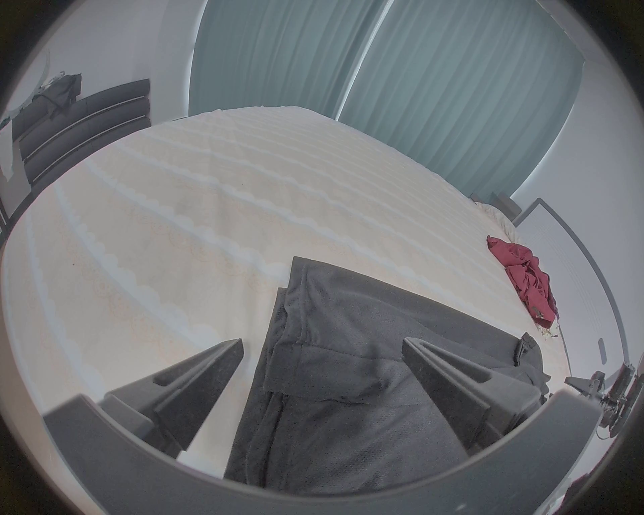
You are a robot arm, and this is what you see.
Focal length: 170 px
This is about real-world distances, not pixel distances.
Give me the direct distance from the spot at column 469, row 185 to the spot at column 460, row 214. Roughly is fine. 43 inches
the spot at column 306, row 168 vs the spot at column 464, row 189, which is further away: the spot at column 464, row 189
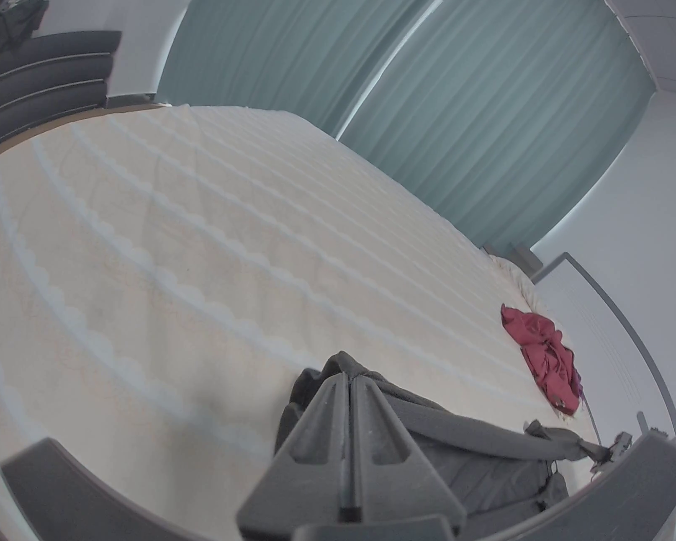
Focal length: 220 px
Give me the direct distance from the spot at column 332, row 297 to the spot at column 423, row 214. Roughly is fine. 29 inches
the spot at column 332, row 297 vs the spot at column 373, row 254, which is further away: the spot at column 373, row 254
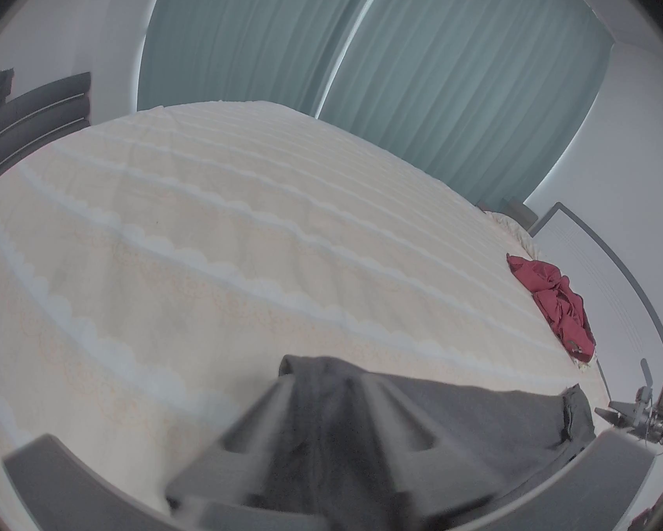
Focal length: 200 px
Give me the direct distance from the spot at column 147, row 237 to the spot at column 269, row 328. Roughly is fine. 5 inches
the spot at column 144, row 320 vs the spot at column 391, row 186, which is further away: the spot at column 391, row 186
